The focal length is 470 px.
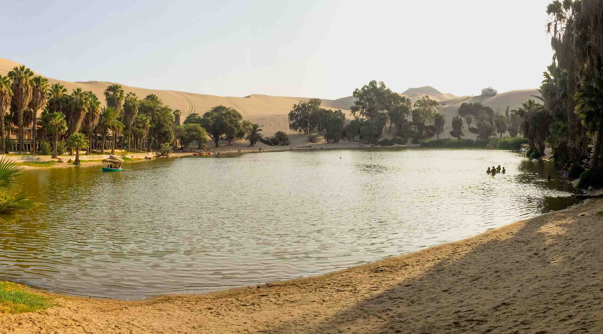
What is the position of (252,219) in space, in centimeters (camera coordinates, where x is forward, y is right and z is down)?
(2356, -248, 265)

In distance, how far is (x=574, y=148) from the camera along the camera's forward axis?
4223cm

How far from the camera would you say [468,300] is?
368 inches

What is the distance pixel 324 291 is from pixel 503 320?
4.29 meters

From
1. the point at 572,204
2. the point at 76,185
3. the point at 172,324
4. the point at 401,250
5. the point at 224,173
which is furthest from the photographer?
the point at 224,173

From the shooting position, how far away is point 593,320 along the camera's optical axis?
23.1 feet

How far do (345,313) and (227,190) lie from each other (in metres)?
28.9

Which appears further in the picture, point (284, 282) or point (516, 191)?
point (516, 191)

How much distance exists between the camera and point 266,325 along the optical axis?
873cm

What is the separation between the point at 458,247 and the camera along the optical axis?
15171 mm

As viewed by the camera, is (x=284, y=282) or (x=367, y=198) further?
(x=367, y=198)

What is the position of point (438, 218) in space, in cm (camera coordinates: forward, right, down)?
(2331, 671, 256)

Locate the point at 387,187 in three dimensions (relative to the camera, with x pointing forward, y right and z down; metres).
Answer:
(39.73, 7.21, 1.74)

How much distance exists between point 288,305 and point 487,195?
25.4 metres

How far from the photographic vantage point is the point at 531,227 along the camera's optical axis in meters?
17.3

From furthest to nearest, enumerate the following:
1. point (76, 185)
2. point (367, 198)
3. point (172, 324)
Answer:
point (76, 185) > point (367, 198) > point (172, 324)

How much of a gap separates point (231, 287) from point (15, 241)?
400 inches

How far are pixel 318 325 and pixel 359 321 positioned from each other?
0.77 meters

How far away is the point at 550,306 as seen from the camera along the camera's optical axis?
817 centimetres

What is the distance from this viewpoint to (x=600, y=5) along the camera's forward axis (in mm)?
29069

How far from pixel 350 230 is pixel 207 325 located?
12.6m

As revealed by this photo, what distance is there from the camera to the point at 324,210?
2671cm

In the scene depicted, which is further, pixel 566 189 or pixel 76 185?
pixel 76 185
